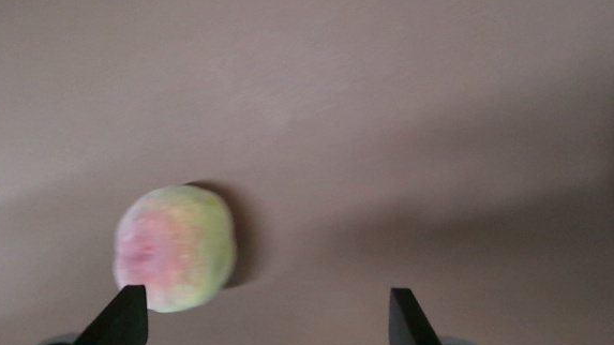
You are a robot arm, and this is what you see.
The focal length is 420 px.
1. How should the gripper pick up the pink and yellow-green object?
Close the jaws gently around its sides, using light pressure in case it is soft and bruises.
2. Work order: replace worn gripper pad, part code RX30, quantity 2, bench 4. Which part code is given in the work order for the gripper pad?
The part code given is RX30.
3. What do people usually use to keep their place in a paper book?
A bookmark
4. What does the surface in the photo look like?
It is a plain, smooth, brownish-grey surface with soft shadows across it.
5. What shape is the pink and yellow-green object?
Roughly round, like a ball
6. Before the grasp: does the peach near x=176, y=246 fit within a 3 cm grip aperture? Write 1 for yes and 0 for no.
0
